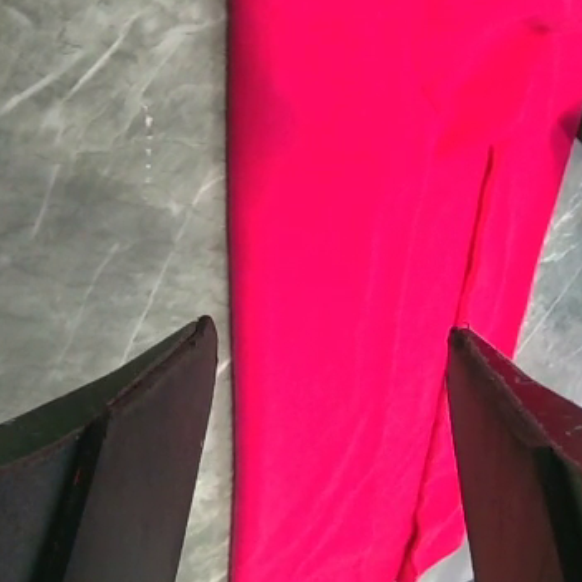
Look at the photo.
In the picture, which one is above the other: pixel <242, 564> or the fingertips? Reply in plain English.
The fingertips appear above pixel <242, 564> in the picture.
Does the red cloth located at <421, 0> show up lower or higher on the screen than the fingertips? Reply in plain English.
In the photo, the red cloth located at <421, 0> appears higher than the fingertips.
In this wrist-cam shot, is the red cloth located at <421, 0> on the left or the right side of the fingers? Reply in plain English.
The red cloth located at <421, 0> is positioned to the gripper's right.
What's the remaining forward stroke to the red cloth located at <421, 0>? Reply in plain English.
Depth-wise, along the approach, the red cloth located at <421, 0> lies in front of the fingers by 14 centimeters.
